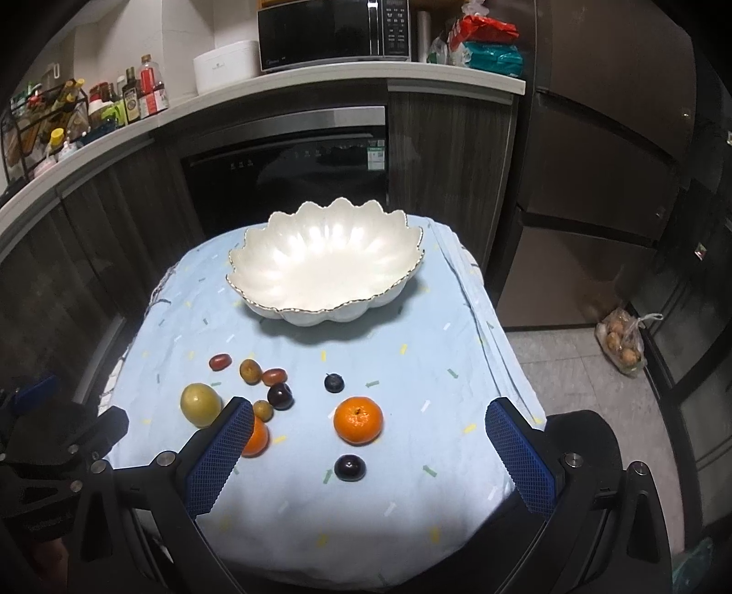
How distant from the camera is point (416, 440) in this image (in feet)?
0.832

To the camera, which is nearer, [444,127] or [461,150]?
[444,127]

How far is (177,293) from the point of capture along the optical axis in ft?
1.383

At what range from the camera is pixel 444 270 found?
431 mm

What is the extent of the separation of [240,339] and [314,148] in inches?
20.49

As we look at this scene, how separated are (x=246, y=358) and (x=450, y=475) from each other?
0.273 m

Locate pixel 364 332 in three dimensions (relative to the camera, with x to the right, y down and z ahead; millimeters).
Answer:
(-8, 23, 355)

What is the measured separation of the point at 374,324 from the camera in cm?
36.3

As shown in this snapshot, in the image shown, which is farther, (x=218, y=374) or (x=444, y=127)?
(x=444, y=127)

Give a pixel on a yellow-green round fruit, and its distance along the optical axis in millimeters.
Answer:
[200, 405], 244 millimeters

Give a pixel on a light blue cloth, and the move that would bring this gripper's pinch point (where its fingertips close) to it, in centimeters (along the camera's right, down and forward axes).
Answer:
[411,493], offset (3.6, 12.5, 8.7)

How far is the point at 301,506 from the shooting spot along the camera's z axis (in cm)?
20.8

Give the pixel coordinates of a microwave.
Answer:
(333, 34)

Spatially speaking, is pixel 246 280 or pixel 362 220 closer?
pixel 246 280

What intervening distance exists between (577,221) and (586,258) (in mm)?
145

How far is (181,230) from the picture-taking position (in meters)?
0.701

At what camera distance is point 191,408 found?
0.240 metres

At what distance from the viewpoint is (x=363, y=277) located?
423 millimetres

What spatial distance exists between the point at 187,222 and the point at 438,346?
2.733ft

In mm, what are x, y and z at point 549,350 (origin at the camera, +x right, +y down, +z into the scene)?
(661, 132, 888)

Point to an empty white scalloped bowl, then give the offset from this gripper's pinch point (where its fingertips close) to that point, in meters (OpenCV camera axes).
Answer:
(327,265), offset (-0.071, -0.117, 0.319)
